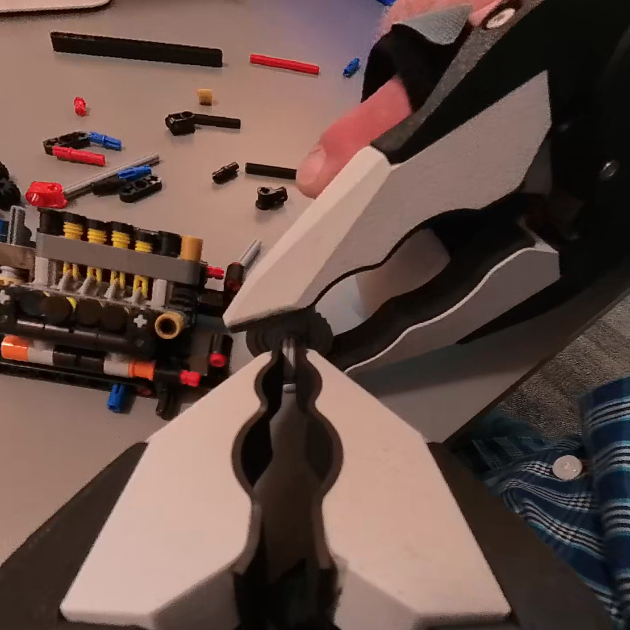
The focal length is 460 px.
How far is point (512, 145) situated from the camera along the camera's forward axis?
130 millimetres

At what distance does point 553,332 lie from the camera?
22.1 cm

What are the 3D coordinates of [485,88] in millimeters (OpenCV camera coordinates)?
(39, -49, 120)

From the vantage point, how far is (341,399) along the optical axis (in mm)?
107

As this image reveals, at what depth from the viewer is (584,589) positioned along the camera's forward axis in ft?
0.204

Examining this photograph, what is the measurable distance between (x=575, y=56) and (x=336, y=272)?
7.2cm

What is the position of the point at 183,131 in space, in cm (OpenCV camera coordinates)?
(-7.4, -9.6, 27.2)

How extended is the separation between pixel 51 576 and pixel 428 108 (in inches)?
4.85

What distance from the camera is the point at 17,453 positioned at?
132 millimetres

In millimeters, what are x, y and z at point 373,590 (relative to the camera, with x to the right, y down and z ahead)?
(8, 40, 60)

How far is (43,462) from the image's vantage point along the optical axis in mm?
131

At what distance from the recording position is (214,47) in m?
0.356

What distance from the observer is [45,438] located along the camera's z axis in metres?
0.137

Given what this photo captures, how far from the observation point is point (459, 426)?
0.173m
